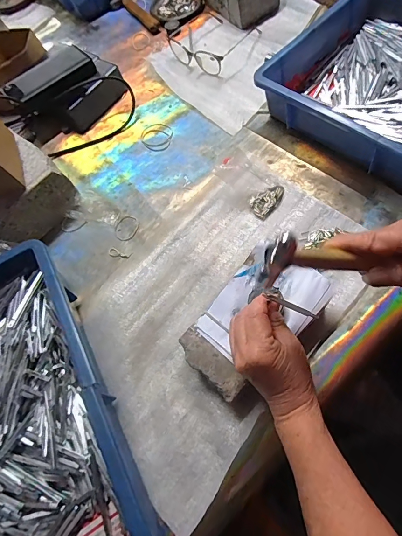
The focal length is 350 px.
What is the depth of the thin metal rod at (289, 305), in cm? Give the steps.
Endpoints: (266, 290), (312, 319)
Real span ≈ 5.1 cm
Span in the image = √((312 − 266)² + (319 − 290)²) = 54 px
Distance from the camera = focal length × real span ÷ span in the image = 350 × 5.1 ÷ 54 = 33.1 cm
